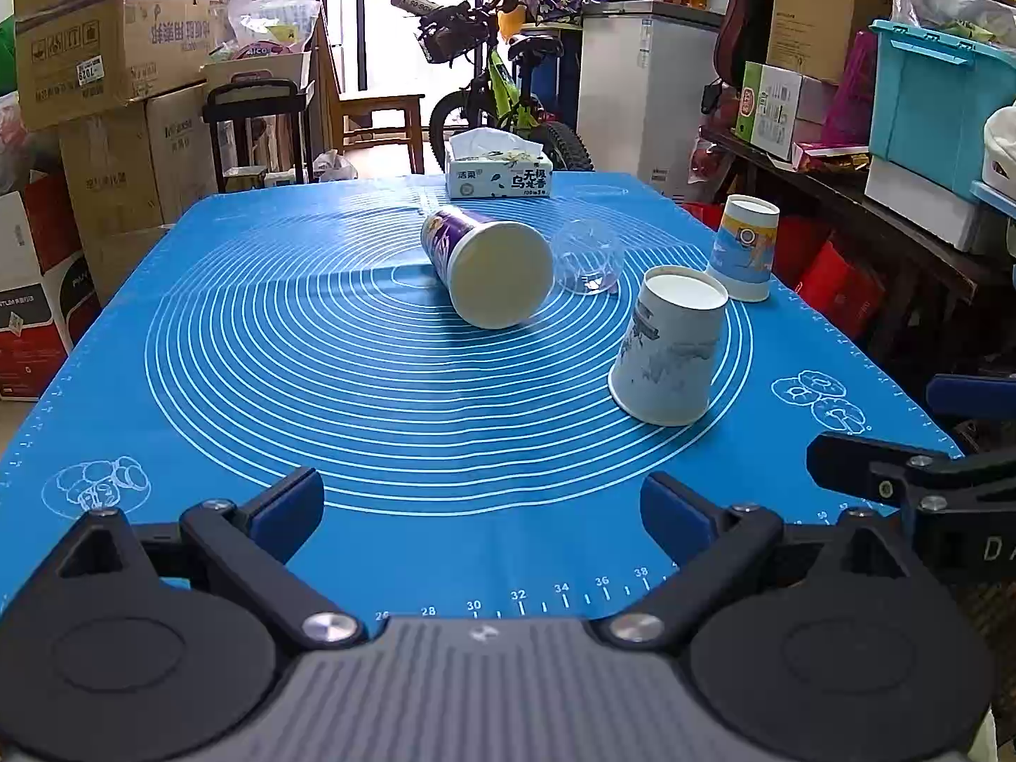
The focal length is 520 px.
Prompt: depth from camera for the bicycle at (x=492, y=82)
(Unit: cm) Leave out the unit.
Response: 146.9

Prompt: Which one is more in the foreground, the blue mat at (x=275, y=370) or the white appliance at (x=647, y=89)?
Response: blue mat

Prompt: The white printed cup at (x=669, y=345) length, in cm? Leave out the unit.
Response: 9.7

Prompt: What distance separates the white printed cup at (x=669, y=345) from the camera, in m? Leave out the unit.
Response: 0.284

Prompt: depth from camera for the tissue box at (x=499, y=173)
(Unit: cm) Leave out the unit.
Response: 64.8

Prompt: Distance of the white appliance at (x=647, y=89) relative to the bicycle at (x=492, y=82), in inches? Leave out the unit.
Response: 18.8

